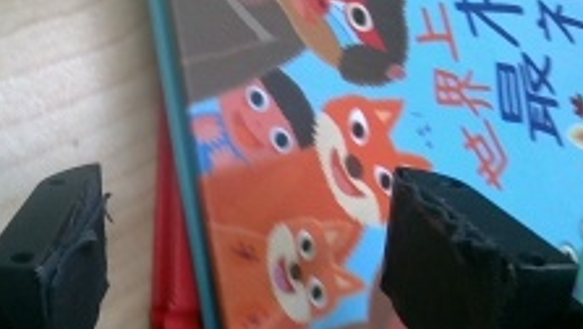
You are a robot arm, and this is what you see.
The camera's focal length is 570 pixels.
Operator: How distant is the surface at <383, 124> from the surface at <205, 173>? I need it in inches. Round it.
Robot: 2 inches
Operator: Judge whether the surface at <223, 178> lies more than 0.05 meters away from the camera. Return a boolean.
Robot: True
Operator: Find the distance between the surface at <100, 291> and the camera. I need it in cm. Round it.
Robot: 8 centimeters
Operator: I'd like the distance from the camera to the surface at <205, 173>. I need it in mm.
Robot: 111 millimeters
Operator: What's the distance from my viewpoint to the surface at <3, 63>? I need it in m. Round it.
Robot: 0.11 meters
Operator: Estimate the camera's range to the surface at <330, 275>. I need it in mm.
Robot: 106 millimeters
